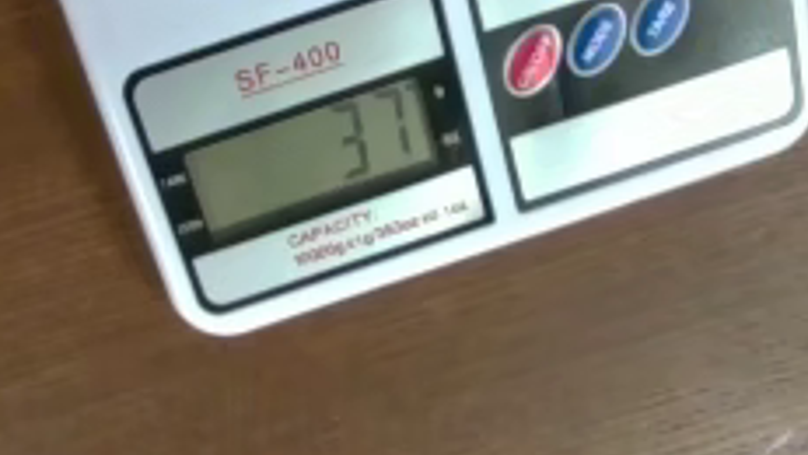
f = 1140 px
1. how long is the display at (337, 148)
5.2 centimeters.
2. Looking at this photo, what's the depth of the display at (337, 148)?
24.4 centimeters.
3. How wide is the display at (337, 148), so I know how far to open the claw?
1.9 centimeters.
